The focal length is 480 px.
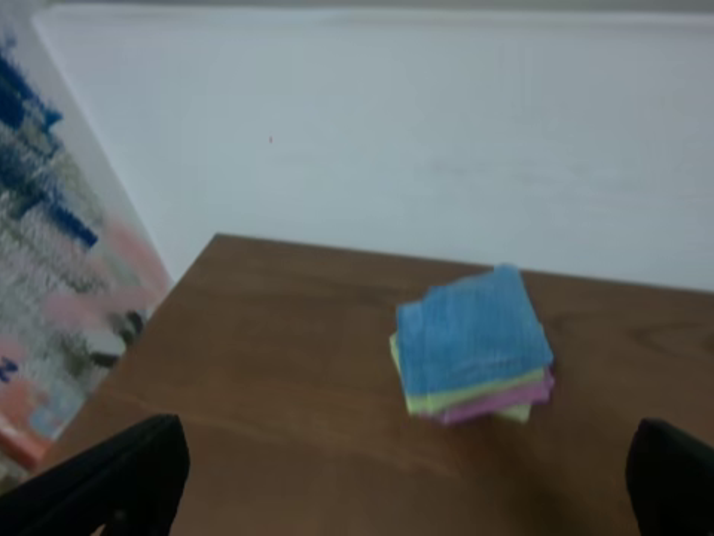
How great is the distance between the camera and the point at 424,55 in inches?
24.78

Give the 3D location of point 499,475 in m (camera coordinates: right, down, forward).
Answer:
(0.161, 0.235, 0.532)

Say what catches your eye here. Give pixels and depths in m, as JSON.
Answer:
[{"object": "white wall", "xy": [519, 134], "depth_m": 0.654}, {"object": "lime-green cloth", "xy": [435, 401], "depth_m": 0.527}, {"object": "pink-purple cloth", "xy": [496, 402], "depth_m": 0.532}]

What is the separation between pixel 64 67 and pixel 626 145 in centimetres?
88.7

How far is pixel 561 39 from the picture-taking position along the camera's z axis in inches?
22.08

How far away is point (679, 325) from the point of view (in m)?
0.642

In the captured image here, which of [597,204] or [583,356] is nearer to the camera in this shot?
[583,356]

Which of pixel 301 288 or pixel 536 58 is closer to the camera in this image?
pixel 536 58

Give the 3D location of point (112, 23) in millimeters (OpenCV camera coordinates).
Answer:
(-362, -364, 750)

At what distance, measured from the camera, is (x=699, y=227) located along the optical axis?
64.7cm

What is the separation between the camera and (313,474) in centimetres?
56.8

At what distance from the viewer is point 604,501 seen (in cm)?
49.5

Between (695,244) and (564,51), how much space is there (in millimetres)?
350

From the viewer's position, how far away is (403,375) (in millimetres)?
546

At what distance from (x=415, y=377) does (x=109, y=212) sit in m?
0.747

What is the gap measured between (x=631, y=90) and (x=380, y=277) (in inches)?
17.45

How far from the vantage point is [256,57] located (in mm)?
710

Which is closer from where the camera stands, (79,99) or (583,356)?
(583,356)
